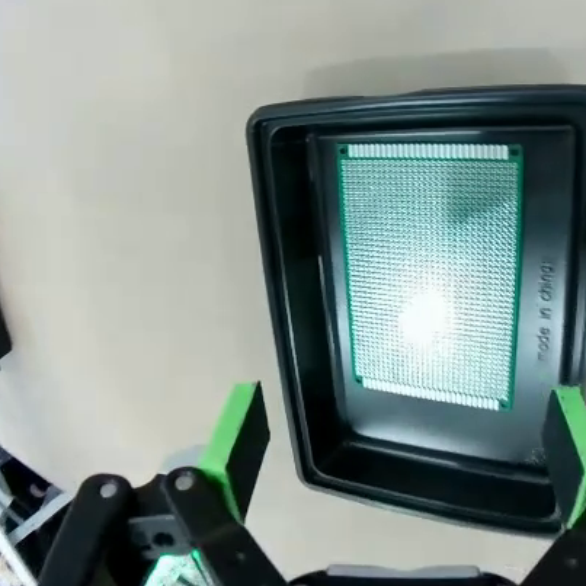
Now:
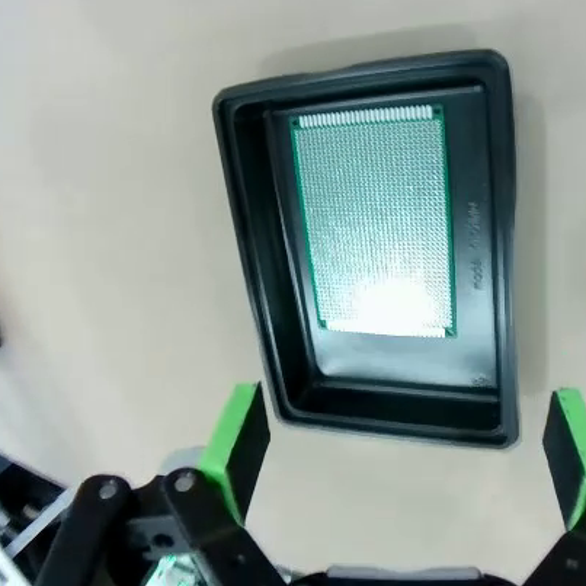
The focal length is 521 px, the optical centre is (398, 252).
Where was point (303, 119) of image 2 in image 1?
[352, 149]
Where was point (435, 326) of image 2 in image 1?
[488, 397]
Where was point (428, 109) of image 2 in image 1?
[503, 149]
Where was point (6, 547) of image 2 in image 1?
[10, 534]
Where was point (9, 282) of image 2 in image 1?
[21, 288]
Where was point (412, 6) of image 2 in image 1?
[491, 23]
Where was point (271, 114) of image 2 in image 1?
[315, 139]
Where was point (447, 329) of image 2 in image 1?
[501, 401]
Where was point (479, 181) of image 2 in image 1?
[556, 237]
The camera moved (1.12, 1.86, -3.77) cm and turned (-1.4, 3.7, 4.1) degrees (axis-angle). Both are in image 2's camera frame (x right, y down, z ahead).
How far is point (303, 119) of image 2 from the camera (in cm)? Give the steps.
Match in image 1: (352, 149)
Lens distortion: small
Corrected for the turn = (352, 149) rotated by (1.4, -3.7, -4.1) degrees = (310, 140)
Disparity in y = 140 - 119 = 21 px
Pixels from centre = 140 - 252 = -112 px
Depth = (focal length × move down - pixels from centre × move ahead) / disparity = (521 × 1.86 - (-112) × (-3.77)) / 21 = (969.06 - 422.24) / 21 = 546.82 / 21 = 26.0 cm
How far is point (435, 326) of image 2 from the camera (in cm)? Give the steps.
Match in image 1: (488, 397)
Lens distortion: too large to triangulate
Depth ≈ 27.4 cm
